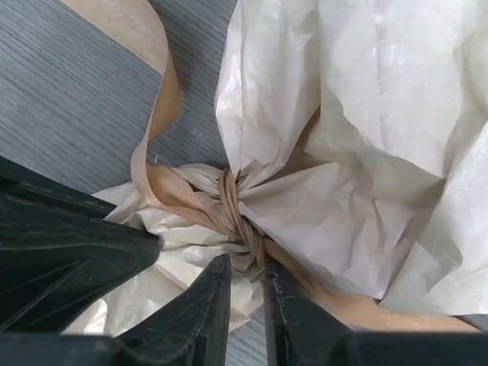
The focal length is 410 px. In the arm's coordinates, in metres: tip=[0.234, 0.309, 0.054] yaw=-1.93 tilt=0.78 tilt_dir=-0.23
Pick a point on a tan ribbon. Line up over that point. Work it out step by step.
Tan ribbon: at (143, 30)
Where the gripper would land: (247, 266)
Gap right in the picture ≈ -0.050 m
Gap up in the picture ≈ 0.096 m
Picture right, in the arm's axes = (cos(yaw), sin(yaw)) = (cos(-1.93), sin(-1.93)) = (-0.352, -0.936)
Picture up, in the arm's axes = (-sin(yaw), cos(yaw)) = (0.936, -0.352)
Move = gap right × picture right + gap up × picture up = -0.050 × (-0.352, -0.936) + 0.096 × (0.936, -0.352) = (0.107, 0.013) m
Target = tip + move = (0.234, 0.309) + (0.107, 0.013) = (0.341, 0.322) m
Distance to move = √(0.107² + 0.013²) = 0.108 m
Already lined up (within 0.02 m)? 0.108 ≥ 0.02, so no
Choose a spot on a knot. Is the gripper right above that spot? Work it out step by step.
Knot: at (244, 230)
Where the gripper would land: (247, 266)
Gap right in the picture ≈ 0.000 m
Gap up in the picture ≈ 0.014 m
Picture right, in the arm's axes = (cos(yaw), sin(yaw)) = (cos(-1.93), sin(-1.93)) = (-0.352, -0.936)
Picture up, in the arm's axes = (-sin(yaw), cos(yaw)) = (0.936, -0.352)
Move = gap right × picture right + gap up × picture up = 0.000 × (-0.352, -0.936) + 0.014 × (0.936, -0.352) = (0.013, -0.005) m
Target = tip + move = (0.234, 0.309) + (0.013, -0.005) = (0.247, 0.304) m
Distance to move = √(0.013² + (-0.005)²) = 0.014 m
Lined up (within 0.02 m)? 0.014 < 0.02, so yes
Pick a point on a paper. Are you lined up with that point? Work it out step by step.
Paper: at (391, 92)
Where the gripper would land: (247, 266)
Gap right in the picture ≈ 0.042 m
Gap up in the picture ≈ 0.054 m
Picture right, in the arm's axes = (cos(yaw), sin(yaw)) = (cos(-1.93), sin(-1.93)) = (-0.352, -0.936)
Picture up, in the arm's axes = (-sin(yaw), cos(yaw)) = (0.936, -0.352)
Move = gap right × picture right + gap up × picture up = 0.042 × (-0.352, -0.936) + 0.054 × (0.936, -0.352) = (0.036, -0.058) m
Target = tip + move = (0.234, 0.309) + (0.036, -0.058) = (0.270, 0.251) m
Distance to move = √(0.036² + (-0.058)²) = 0.068 m
Lined up (within 0.02 m)? 0.068 ≥ 0.02, so no
